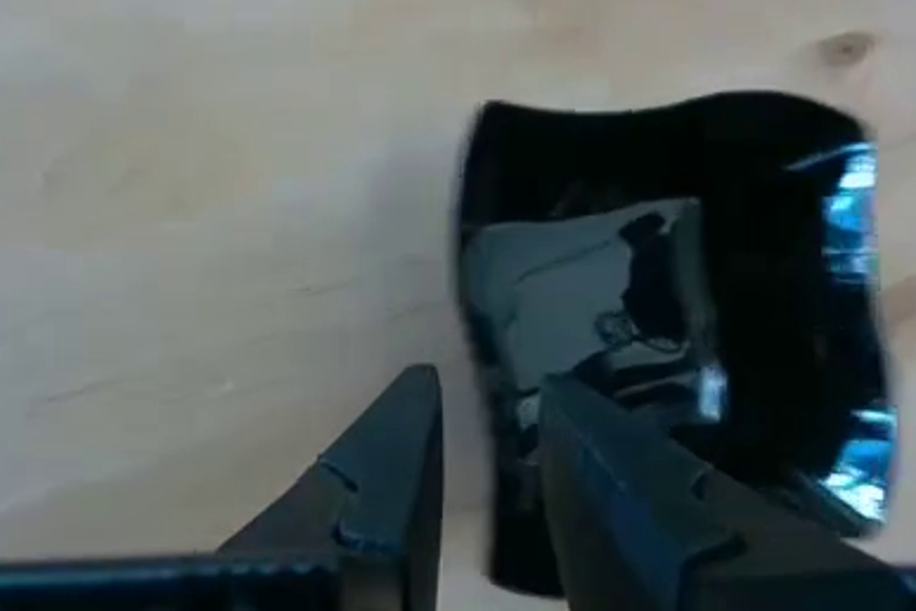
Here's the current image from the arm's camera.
What's the fingertip-to-target distance if the target is the hollow at 768,287 in cm? Tell me briefly.
Answer:
8.3 cm from the fingertips.
Figure out the distance from the fingertips to the squarish black dish at 685,311. In cm, please. Answer in a sentence.
Answer:
I estimate 7.7 cm.
